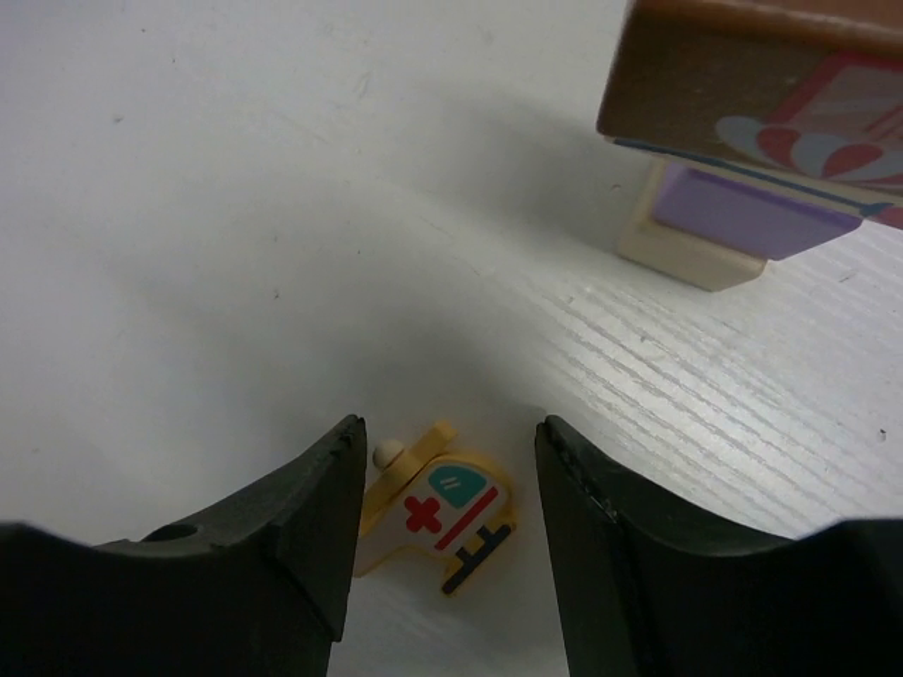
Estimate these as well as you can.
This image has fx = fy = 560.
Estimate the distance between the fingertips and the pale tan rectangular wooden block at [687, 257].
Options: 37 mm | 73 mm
73 mm
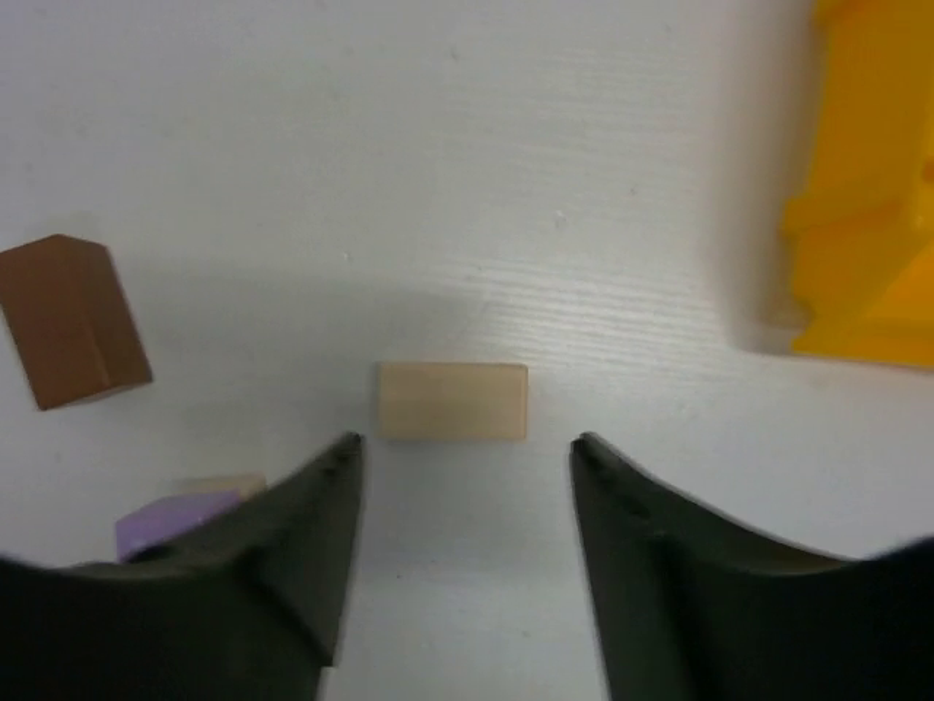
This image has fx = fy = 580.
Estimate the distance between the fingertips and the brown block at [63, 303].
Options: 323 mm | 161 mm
161 mm
